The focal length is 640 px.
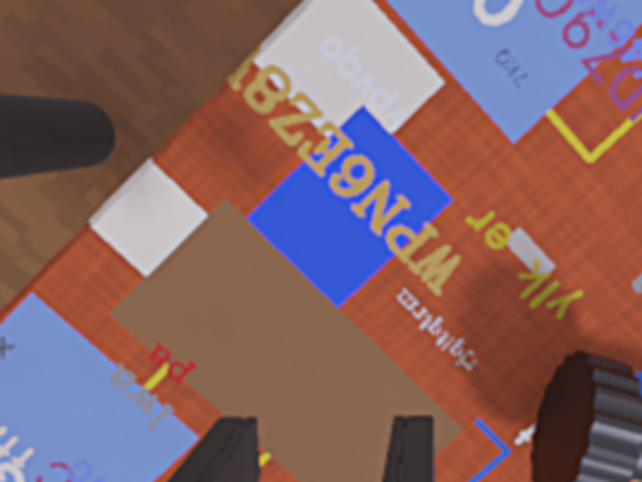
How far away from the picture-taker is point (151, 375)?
0.178 meters

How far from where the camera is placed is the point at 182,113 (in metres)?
0.920

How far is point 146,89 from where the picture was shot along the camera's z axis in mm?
920

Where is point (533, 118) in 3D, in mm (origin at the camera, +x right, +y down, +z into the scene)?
(53, -31, 155)

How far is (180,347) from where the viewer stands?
0.578 ft

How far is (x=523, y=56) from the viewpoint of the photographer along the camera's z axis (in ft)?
0.500

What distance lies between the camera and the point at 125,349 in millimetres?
178

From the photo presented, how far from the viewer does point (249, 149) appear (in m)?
0.165

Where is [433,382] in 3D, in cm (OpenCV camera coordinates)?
(3.0, 3.8, 17.0)

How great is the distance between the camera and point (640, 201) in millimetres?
155

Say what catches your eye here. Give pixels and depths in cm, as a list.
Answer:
- bolt [605, 452]: 12.7 cm
